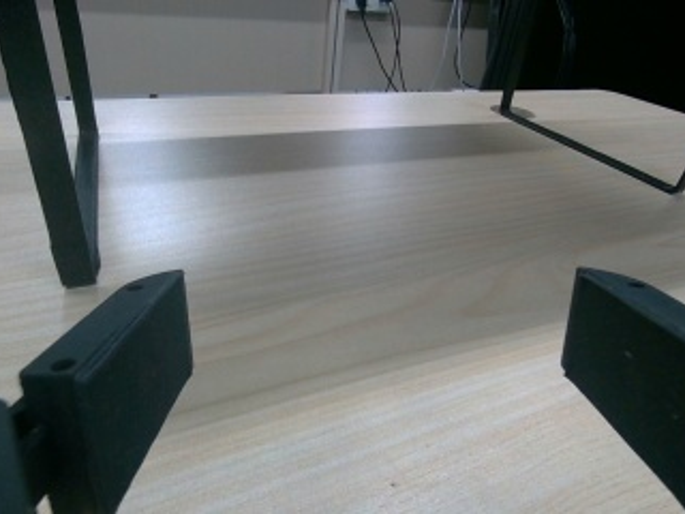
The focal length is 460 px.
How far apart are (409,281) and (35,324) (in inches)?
4.86

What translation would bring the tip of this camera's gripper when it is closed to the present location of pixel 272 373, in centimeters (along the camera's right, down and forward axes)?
(-2.9, 2.6, 1.6)

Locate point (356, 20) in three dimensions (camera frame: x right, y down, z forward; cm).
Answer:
(4.4, -75.2, 146.8)

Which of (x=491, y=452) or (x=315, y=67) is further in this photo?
(x=315, y=67)

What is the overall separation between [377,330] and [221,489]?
6.8 cm

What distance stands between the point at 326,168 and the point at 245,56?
125.9 cm

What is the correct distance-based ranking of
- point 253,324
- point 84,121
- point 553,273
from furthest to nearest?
point 84,121
point 553,273
point 253,324

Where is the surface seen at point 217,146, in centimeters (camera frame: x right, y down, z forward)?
(-7.3, -6.4, 27.0)

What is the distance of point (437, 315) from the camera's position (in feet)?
0.522

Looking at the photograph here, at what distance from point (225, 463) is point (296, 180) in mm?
161

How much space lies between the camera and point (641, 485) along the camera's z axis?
111 mm

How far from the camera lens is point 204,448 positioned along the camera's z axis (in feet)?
0.352

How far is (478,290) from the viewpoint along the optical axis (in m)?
0.175

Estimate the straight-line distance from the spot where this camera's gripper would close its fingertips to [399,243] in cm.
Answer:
8.8

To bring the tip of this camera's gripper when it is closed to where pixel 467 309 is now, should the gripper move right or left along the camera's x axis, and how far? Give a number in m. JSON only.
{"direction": "right", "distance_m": 0.035}

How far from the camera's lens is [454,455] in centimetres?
11.3

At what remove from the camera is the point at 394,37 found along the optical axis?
1558 mm

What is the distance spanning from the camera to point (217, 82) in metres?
1.364

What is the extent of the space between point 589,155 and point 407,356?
267 millimetres

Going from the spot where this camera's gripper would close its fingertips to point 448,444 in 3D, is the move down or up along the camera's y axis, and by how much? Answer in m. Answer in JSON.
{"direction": "down", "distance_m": 0.040}

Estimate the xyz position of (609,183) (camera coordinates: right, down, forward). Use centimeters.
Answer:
(16.6, -4.6, 28.8)

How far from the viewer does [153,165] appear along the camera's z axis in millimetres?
237

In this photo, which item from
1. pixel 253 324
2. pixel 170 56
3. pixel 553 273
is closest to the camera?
pixel 253 324

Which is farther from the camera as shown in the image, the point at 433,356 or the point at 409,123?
the point at 409,123

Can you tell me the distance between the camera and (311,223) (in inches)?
8.01

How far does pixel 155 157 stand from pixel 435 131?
19.6cm
